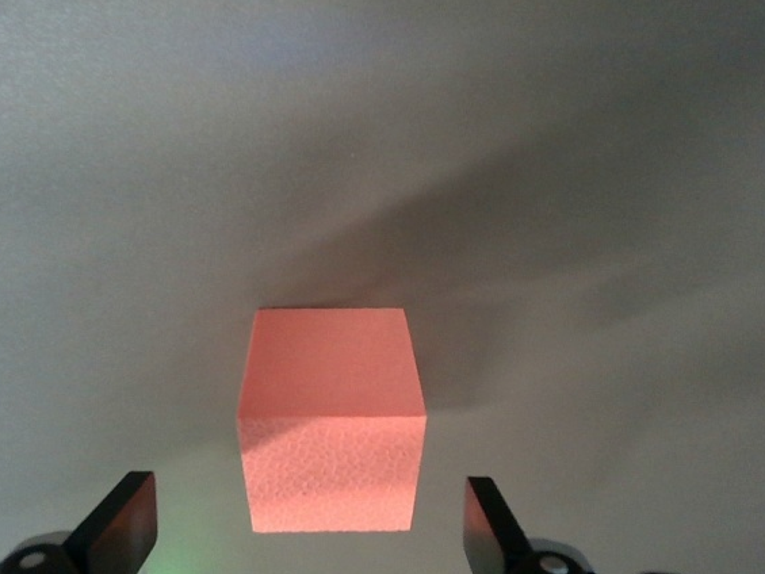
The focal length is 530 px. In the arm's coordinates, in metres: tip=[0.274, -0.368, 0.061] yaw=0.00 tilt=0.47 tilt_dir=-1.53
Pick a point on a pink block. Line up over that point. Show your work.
Pink block: at (332, 418)
Spot straight below the gripper: (311, 474)
Error right in the picture: about 0.007 m
Error up in the picture: about 0.024 m
Picture right, in the arm's axes = (cos(yaw), sin(yaw)) = (cos(0.00), sin(0.00)) = (1.000, 0.000)
Picture up, in the arm's axes = (-sin(yaw), cos(yaw)) = (0.000, 1.000)
Move = error right * picture right + error up * picture up = 0.007 * (1.000, 0.000) + 0.024 * (0.000, 1.000) = (0.007, 0.024) m
Target = tip + move = (0.274, -0.368) + (0.007, 0.024) = (0.281, -0.344) m
Distance to move = sqrt(0.007^2 + 0.024^2) = 0.025 m
Lined up already (within 0.02 m)? 0.025 >= 0.02, so no
